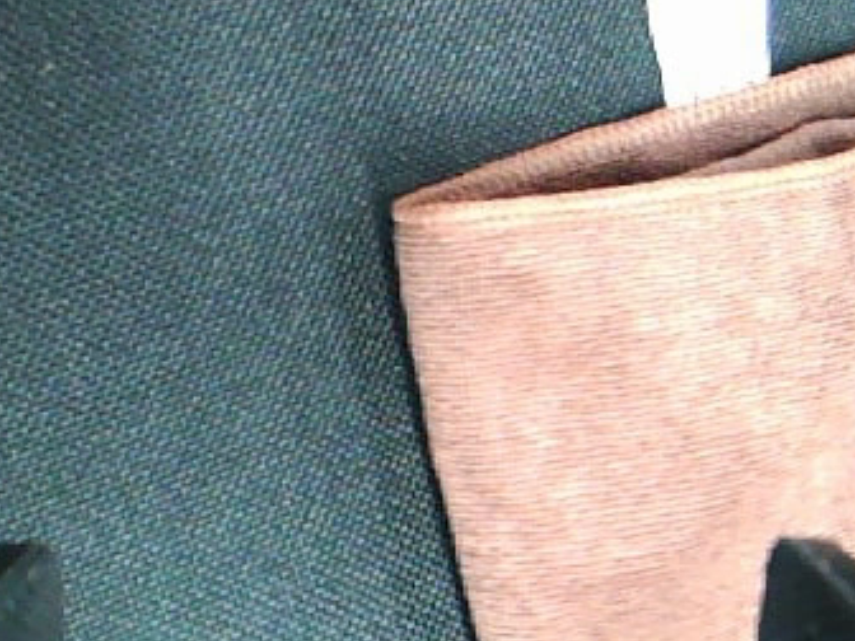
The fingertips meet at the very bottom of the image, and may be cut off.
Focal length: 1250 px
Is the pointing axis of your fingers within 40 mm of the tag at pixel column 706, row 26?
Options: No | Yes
No
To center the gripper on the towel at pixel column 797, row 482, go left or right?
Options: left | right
right
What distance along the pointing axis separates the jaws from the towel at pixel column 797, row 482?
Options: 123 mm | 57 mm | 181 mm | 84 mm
123 mm
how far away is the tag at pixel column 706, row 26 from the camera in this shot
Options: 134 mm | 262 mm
262 mm
